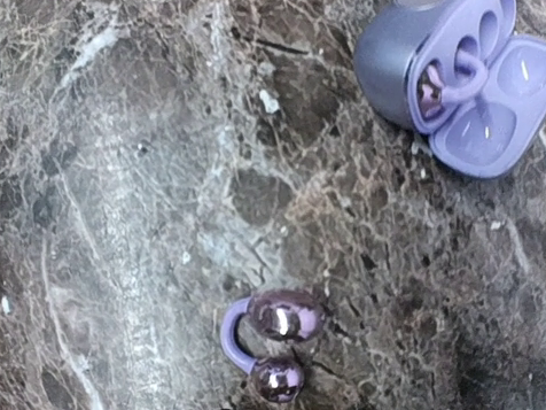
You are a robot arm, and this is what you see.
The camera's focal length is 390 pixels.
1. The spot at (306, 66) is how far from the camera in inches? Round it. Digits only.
5
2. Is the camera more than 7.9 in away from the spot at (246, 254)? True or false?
False.
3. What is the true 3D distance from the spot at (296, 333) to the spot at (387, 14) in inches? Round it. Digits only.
3
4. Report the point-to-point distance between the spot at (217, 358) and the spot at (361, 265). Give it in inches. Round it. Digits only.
2
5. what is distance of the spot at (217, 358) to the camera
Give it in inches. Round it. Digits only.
4
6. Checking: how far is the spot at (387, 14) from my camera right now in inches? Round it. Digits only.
4
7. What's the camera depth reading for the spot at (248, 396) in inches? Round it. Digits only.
4
